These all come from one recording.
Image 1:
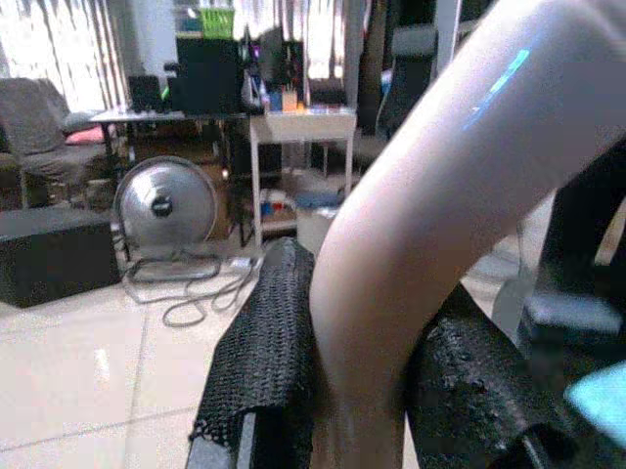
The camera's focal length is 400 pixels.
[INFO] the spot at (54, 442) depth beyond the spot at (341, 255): 34.2 in
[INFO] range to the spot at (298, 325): 2.5 in
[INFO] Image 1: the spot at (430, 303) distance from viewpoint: 2.4 in
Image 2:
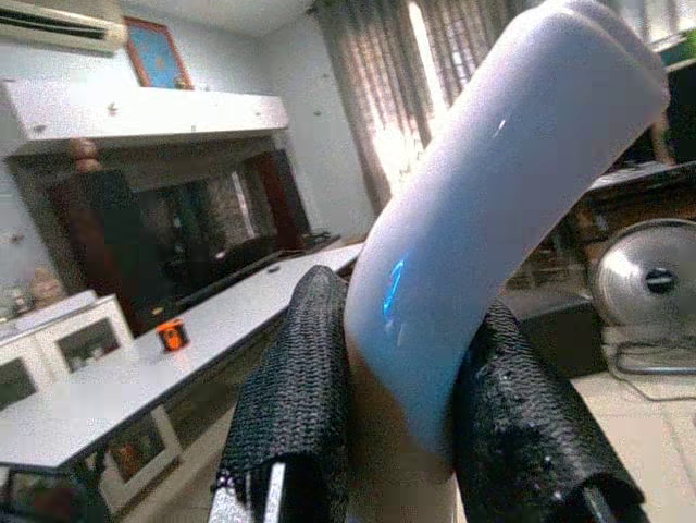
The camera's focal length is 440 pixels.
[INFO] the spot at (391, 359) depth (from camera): 2.6 in
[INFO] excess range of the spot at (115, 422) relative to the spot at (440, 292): 32.9 in
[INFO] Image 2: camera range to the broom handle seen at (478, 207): 2.6 in
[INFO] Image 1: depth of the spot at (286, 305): 2.7 in
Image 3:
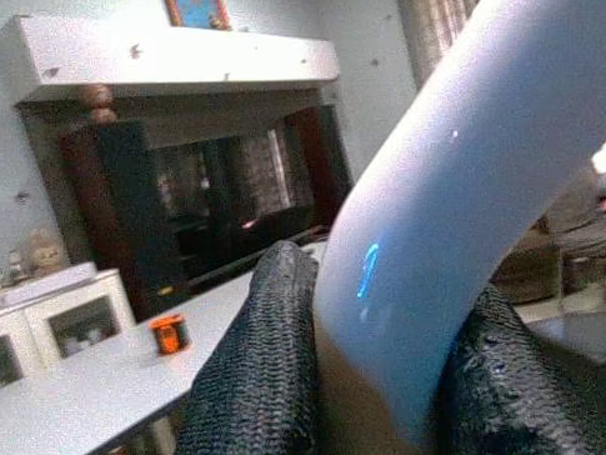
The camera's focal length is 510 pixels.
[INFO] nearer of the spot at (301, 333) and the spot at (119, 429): the spot at (301, 333)
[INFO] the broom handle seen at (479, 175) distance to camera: 2.5 in
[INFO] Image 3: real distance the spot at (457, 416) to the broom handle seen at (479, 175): 1.2 in
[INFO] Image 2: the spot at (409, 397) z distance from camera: 2.7 in
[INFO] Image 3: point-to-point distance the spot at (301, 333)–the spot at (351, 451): 0.7 in
